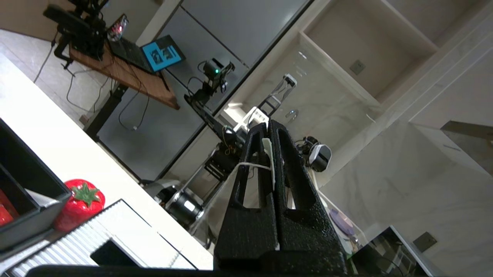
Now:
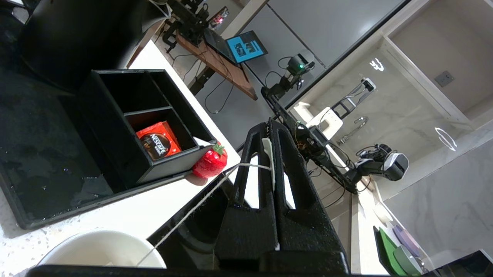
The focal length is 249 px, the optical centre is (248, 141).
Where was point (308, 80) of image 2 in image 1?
[233, 81]
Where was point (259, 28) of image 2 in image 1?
[175, 32]
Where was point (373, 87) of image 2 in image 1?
[294, 82]
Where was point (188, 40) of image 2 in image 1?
[86, 54]
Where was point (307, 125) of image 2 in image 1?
[235, 129]
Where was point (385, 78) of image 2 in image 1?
[308, 71]
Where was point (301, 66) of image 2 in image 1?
[217, 71]
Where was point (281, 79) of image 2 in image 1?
[203, 85]
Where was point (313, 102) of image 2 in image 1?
[246, 101]
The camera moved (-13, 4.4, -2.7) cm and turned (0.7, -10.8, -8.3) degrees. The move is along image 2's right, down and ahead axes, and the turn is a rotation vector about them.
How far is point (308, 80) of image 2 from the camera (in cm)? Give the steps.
Match in image 1: (233, 81)
Lens distortion: small
With the camera's turn undone = (233, 81) rotated by (-0.7, 10.8, 8.3) degrees = (289, 86)
Parallax in x = 289 - 308 = -19 px
Pixels from centre = 289 - 248 = 41 px
Depth = (focal length × move right - pixels from centre × move ahead) / parallax = (249 × (-13) - 41 × (-2.7)) / (-19) = (-3237 - (-110.7)) / (-19) = -3126.3 / (-19) = 164.5 cm
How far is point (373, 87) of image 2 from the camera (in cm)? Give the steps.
Match in image 1: (294, 82)
Lens distortion: small
With the camera's turn undone = (294, 82) rotated by (-0.7, 10.8, 8.3) degrees = (353, 93)
Parallax in x = 353 - 373 = -20 px
Pixels from centre = 353 - 248 = 105 px
Depth = (focal length × move right - pixels from centre × move ahead) / parallax = (249 × (-13) - 105 × (-2.7)) / (-20) = (-3237 - (-283.5)) / (-20) = -2953.5 / (-20) = 147.7 cm
